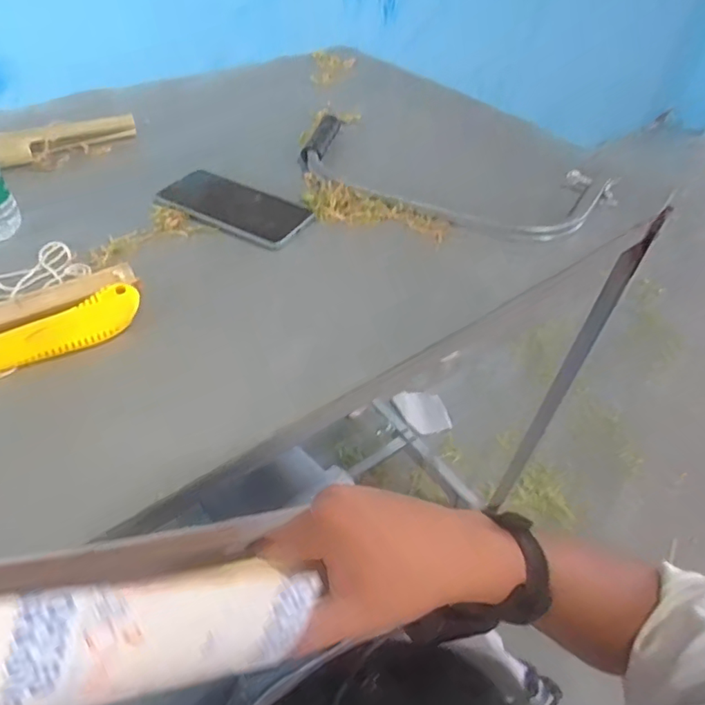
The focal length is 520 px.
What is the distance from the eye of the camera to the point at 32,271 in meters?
0.470

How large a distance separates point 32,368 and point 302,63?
0.688 meters

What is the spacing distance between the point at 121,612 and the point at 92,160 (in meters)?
0.590

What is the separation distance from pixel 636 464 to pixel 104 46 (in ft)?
5.394

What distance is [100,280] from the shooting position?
449mm

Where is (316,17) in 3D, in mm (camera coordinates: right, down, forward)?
(-96, -886, 1388)

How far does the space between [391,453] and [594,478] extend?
1.970 ft

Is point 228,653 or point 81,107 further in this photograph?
point 81,107

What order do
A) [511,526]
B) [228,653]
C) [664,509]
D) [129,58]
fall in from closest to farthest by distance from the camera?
[228,653] → [511,526] → [129,58] → [664,509]

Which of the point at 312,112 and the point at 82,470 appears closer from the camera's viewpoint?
the point at 82,470

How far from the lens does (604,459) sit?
1.412 m

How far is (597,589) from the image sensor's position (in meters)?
0.356

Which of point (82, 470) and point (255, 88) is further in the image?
point (255, 88)

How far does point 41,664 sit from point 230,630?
7.1 cm

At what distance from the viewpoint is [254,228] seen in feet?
1.729

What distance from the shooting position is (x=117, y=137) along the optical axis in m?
0.654

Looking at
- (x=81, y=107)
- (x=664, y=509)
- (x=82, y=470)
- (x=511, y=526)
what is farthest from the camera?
(x=664, y=509)

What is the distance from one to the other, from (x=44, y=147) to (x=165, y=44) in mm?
839

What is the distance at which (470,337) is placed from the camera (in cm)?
149.8

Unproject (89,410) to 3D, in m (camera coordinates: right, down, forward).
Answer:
(-0.207, 0.045, 0.413)

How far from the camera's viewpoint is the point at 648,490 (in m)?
1.397

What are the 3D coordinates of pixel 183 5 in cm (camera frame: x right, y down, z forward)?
(-39.7, -81.5, 123.1)

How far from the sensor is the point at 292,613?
0.785 ft
